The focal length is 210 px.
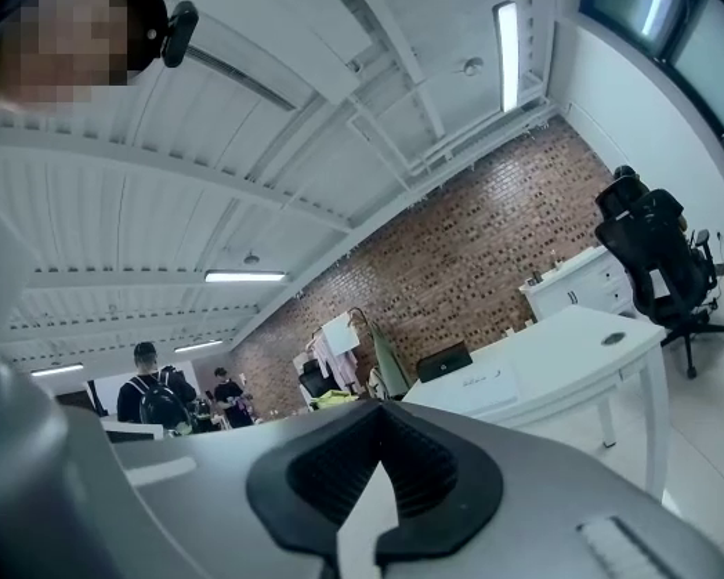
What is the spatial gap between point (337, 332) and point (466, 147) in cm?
304.5

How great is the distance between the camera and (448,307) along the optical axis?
2.450 m

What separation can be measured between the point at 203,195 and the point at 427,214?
2.573 metres

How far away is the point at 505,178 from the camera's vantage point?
203.1 cm

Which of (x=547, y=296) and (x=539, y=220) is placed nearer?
(x=547, y=296)

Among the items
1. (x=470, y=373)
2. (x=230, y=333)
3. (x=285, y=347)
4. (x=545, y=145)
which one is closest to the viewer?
(x=470, y=373)

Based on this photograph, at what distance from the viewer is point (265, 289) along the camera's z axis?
4.252 m

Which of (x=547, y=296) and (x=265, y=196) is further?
(x=265, y=196)

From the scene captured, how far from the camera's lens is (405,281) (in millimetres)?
2764

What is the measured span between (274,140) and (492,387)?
2.264 m

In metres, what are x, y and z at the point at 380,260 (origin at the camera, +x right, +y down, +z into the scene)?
(0.265, -0.420, 2.963)

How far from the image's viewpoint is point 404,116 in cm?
180.3

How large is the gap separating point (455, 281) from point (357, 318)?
136.4cm

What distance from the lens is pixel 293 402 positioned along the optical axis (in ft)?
13.683

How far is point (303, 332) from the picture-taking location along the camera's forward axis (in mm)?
3857

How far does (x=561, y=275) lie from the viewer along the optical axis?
1397 mm

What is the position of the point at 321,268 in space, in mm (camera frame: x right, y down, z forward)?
(-699, -356, 3548)
